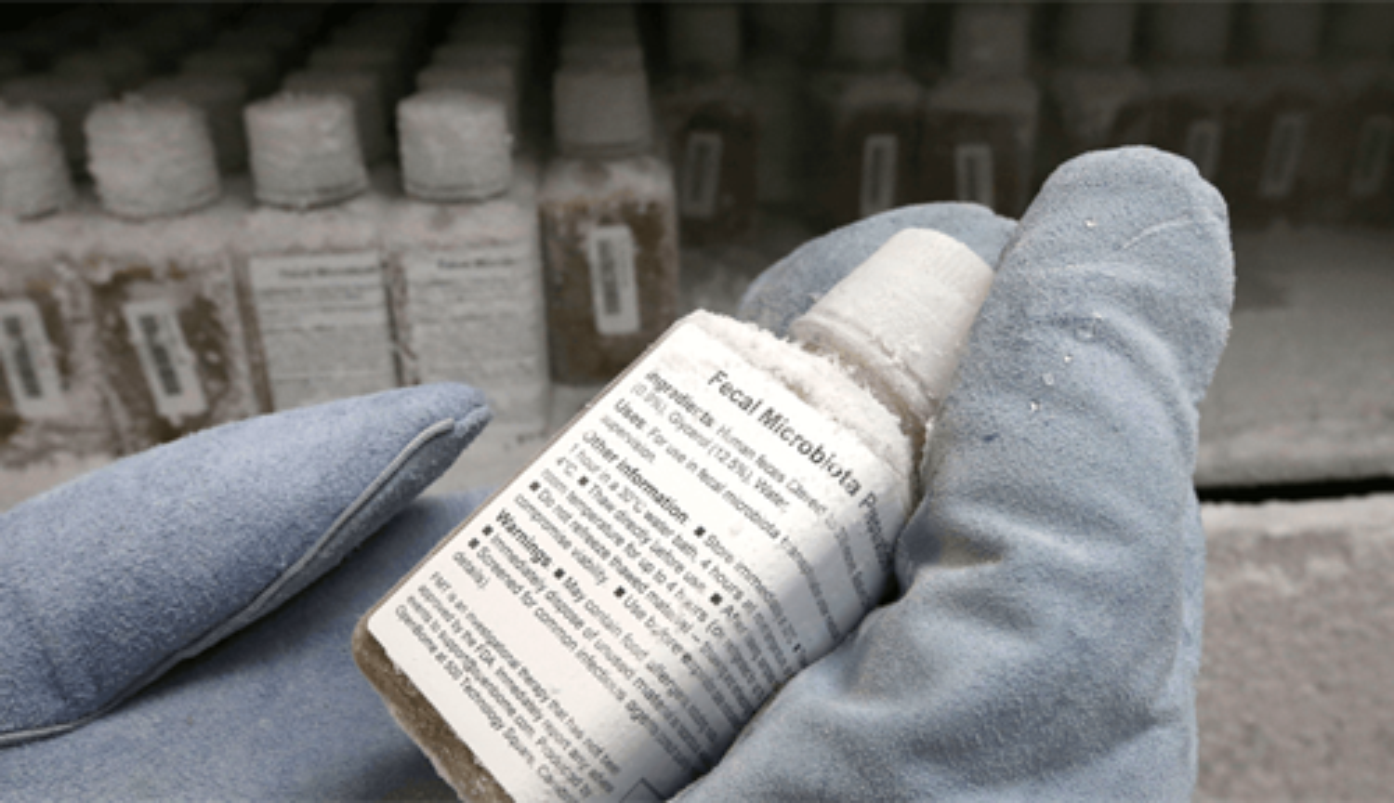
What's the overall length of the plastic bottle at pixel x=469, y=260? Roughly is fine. 0.13 m.
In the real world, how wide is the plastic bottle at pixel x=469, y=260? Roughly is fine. 0.05 m.
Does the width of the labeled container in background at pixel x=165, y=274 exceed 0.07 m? No.
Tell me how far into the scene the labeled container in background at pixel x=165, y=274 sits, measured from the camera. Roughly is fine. 0.44 m.
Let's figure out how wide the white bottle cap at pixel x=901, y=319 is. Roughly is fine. 0.03 m.
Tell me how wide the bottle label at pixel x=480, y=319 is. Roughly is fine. 0.05 m.
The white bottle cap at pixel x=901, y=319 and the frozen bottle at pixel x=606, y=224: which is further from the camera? The frozen bottle.
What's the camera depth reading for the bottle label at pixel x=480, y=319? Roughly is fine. 0.45 m.
